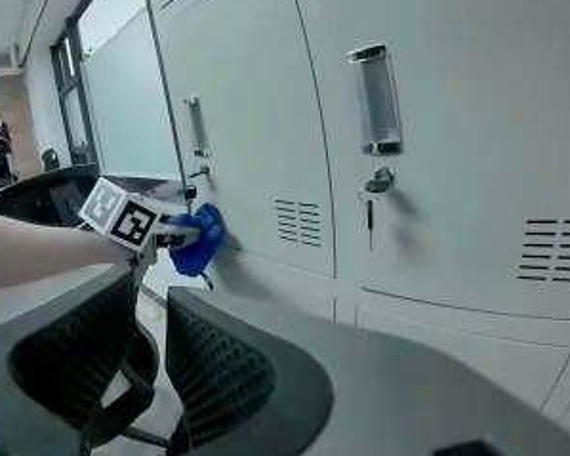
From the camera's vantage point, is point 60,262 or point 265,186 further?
point 265,186

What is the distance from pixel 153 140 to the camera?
5.690ft

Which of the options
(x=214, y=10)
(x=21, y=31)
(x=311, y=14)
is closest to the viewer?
(x=311, y=14)

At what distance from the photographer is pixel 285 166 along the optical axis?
395 mm

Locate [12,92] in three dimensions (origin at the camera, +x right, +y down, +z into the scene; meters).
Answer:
(-3.280, -1.516, 2.185)

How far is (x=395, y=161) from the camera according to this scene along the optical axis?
312mm

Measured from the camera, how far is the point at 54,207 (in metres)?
0.449

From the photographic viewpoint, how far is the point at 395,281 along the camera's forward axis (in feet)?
1.200

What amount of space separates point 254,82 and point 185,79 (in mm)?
160

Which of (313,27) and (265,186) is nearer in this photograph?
(313,27)

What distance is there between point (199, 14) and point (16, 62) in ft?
12.039

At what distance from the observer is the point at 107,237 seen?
1.071 ft

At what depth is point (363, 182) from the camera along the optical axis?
0.342 m

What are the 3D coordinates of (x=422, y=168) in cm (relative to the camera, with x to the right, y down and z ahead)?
(13.8, -5.1, 30.1)

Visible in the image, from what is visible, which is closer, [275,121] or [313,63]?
[313,63]

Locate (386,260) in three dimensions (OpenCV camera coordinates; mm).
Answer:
(115, 39, 363)

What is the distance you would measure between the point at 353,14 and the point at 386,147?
141mm

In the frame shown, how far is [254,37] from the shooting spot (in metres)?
0.334

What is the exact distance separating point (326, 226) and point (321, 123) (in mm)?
128

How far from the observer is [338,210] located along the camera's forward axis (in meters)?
0.376

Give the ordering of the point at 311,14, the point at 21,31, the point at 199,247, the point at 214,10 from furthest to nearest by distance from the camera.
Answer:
the point at 21,31, the point at 199,247, the point at 214,10, the point at 311,14

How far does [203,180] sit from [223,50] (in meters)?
0.235

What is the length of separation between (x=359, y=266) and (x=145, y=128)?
1828mm
